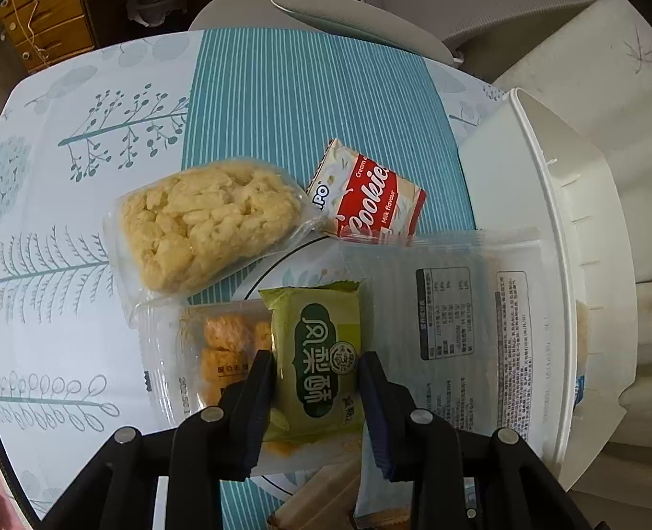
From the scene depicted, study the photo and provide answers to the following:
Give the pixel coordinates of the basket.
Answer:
(568, 259)

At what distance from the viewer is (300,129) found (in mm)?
196

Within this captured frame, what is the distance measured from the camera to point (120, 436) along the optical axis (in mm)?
55

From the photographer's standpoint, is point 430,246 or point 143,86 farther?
point 143,86

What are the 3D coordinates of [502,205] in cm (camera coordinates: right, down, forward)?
(13.5, -4.8, 19.5)

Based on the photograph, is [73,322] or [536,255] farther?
[536,255]

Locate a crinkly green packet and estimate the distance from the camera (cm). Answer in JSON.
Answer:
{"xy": [321, 359], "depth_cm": 10.6}

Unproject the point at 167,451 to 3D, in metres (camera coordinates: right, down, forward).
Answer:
(-0.043, 0.050, 0.059)

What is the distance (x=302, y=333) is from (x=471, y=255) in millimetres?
93

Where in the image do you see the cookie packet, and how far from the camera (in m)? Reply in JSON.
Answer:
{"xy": [369, 199], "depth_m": 0.180}

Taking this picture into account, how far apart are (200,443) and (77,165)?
196 millimetres

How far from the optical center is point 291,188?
5.74 inches

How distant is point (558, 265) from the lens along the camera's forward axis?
144 millimetres

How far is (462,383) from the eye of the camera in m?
0.12

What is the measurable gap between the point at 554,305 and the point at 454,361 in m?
0.09

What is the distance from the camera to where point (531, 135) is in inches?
6.00

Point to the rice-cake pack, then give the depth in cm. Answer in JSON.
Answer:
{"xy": [206, 223], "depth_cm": 12.4}

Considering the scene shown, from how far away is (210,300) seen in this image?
0.15 meters

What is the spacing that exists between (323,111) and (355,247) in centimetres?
13.0

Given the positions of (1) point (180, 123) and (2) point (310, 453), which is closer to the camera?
(2) point (310, 453)

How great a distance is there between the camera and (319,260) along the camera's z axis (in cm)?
17.9

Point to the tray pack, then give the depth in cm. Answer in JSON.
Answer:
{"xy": [214, 350], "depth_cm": 11.3}
